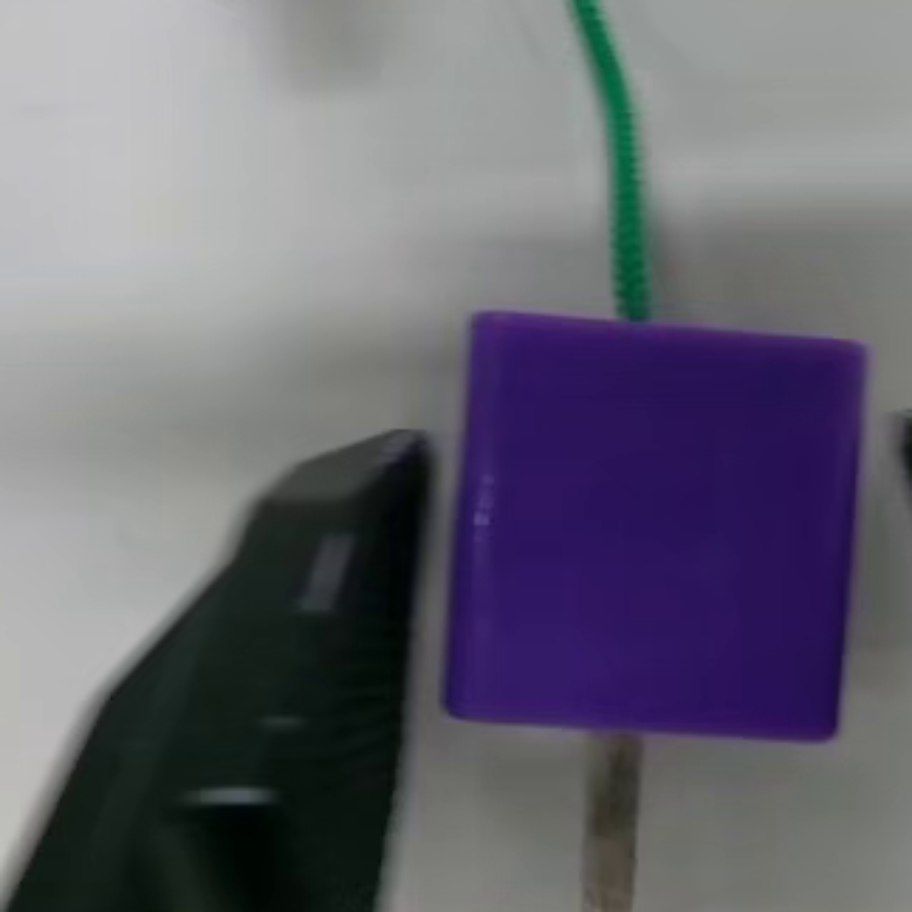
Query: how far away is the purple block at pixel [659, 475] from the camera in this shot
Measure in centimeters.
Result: About 8.2cm.
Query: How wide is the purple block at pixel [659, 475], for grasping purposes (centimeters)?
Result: About 2.9cm.
